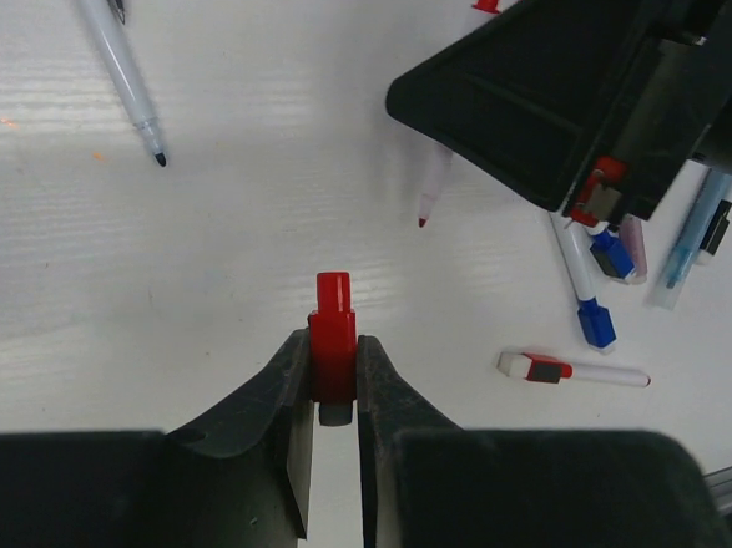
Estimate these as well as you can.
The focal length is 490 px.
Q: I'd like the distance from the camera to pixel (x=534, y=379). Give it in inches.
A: 10.7
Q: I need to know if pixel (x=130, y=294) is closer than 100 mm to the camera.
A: no
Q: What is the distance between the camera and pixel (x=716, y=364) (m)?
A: 0.345
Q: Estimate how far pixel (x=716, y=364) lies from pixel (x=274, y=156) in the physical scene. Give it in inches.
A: 13.3
